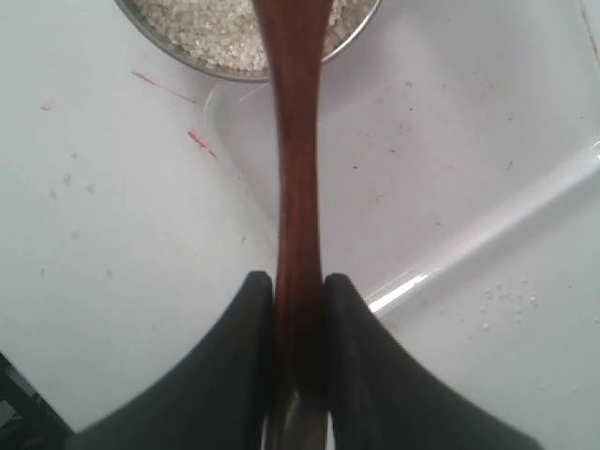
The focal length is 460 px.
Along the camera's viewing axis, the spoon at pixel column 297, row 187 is 10.1 cm out.
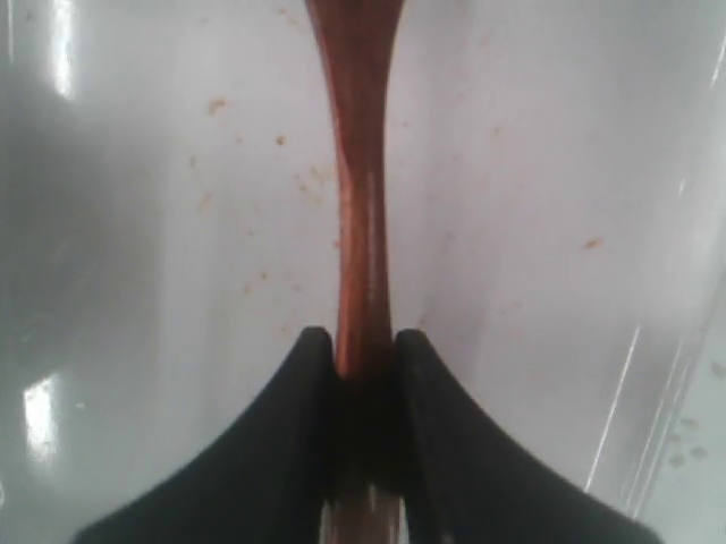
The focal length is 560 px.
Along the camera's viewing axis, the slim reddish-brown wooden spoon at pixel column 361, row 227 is 10.0 cm out.
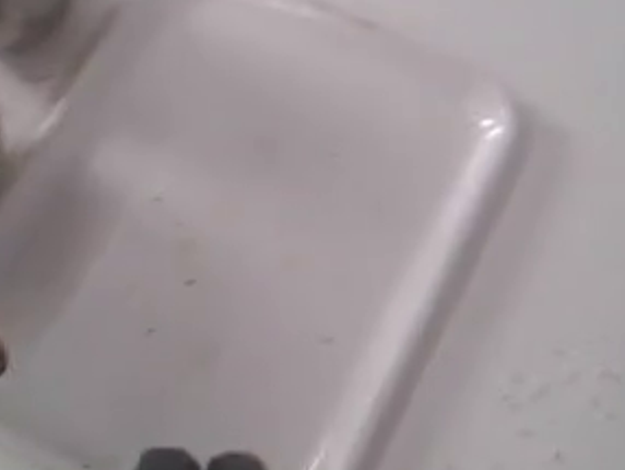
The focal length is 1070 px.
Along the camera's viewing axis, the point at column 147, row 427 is 45.7 cm out.
